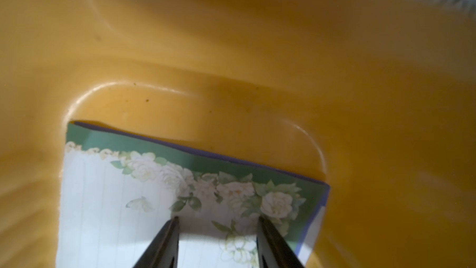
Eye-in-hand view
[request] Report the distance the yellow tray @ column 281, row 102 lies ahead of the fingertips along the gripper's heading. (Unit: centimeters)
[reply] 1.5 cm.
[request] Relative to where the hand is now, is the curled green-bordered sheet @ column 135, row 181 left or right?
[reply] Left.
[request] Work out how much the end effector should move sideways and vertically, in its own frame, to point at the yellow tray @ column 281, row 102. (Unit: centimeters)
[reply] 2.7 cm to the right, then 6.2 cm up.
